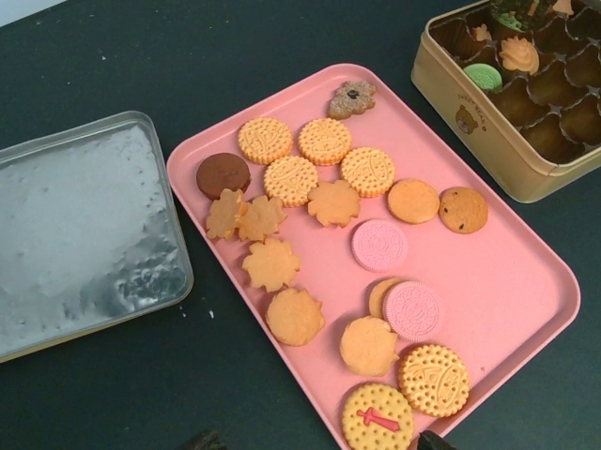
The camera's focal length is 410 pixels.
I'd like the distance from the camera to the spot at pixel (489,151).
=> about 34.4 cm
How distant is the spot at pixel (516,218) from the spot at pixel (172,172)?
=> about 29.0 cm
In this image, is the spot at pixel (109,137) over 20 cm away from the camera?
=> yes
